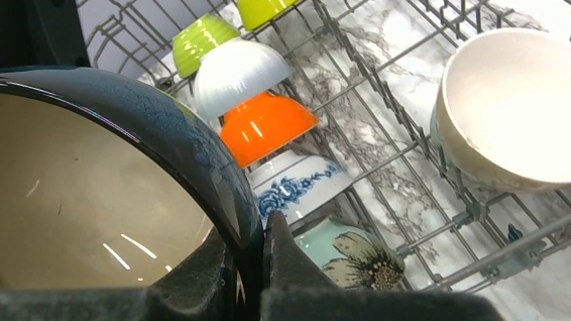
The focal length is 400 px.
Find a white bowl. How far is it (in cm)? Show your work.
Position in the image: (242, 68)
Edges: (194, 95), (274, 50)
Size in pixels = sqrt((274 - 194)^2 + (95 - 50)^2) = 92 px
Real size: about 10.0 cm
Depth = focal length * real size / size in pixels = 400 * 10.0 / 92 = 43.5 cm
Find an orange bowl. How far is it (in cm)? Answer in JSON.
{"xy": [268, 119], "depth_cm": 38.6}
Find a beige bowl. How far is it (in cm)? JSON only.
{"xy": [514, 116], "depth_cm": 26.5}
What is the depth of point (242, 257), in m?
0.102
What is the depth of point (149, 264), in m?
0.154
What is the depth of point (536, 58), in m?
0.275
